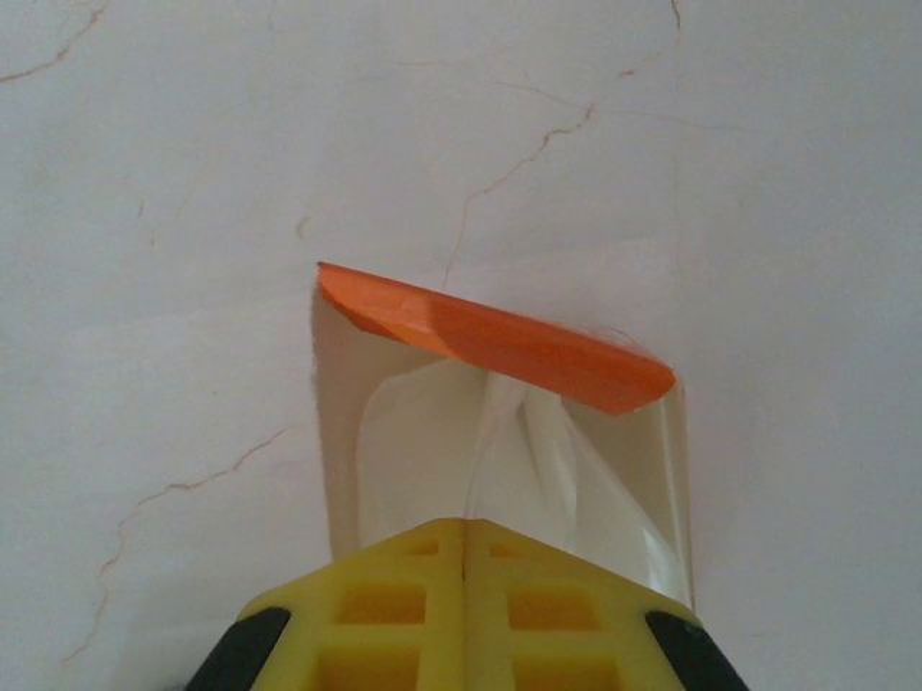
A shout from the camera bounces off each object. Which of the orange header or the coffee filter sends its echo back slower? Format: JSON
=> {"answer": "the coffee filter"}
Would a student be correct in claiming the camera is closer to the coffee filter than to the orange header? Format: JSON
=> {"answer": "no"}
